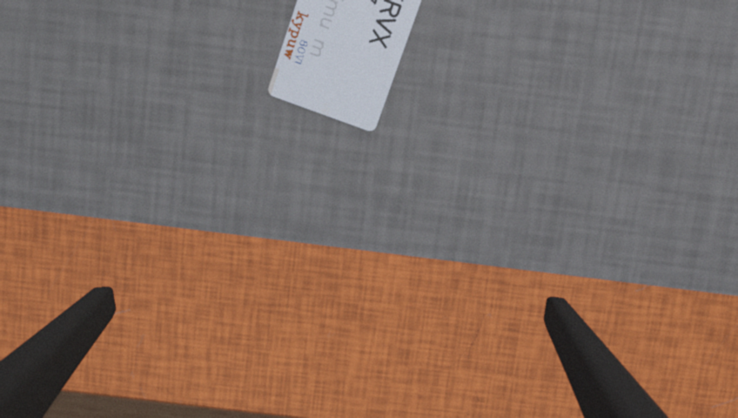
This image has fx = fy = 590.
* **measured depth of the card:** 27.9 centimeters.
* **approach-axis distance from fingertips to point x=546, y=229:** 15.3 centimeters.
* **point x=546, y=229 left or right of hand:** Right.
* **in-hand camera vertical offset from the gripper's centerline to the card:** 2.9 centimeters up.
* **point x=489, y=225 forward separation from the jaw tips along the gripper's axis:** 15.3 centimeters.
* **remaining fingertip advance to point x=241, y=117:** 16.5 centimeters.
